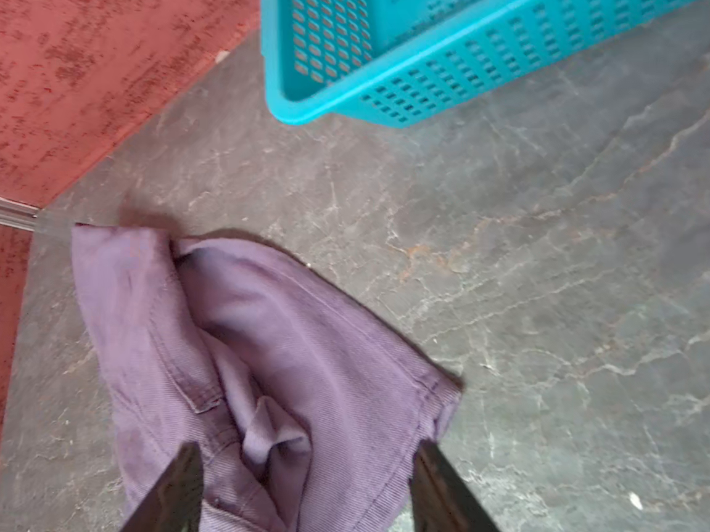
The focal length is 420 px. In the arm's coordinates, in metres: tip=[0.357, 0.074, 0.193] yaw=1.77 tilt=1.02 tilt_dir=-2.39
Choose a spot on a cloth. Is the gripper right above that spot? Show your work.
Cloth: at (243, 361)
Spot straight below the gripper: (520, 430)
Offset right in the image ≈ -0.214 m
Offset up in the image ≈ 0.041 m
Image right, in the arm's axes = (cos(yaw), sin(yaw)) = (cos(1.77), sin(1.77)) = (-0.198, 0.980)
Image up, in the arm's axes = (-sin(yaw), cos(yaw)) = (-0.980, -0.198)
Move = offset right * image right + offset up * image up = -0.214 * (-0.198, 0.980) + 0.041 * (-0.980, -0.198) = (0.002, -0.218) m
Goal = tip + move = (0.357, 0.074) + (0.002, -0.218) = (0.359, -0.144) m
Distance to move = sqrt(0.002^2 + (-0.218)^2) = 0.218 m
Lined up (within 0.02 m)? 0.218 >= 0.02, so no
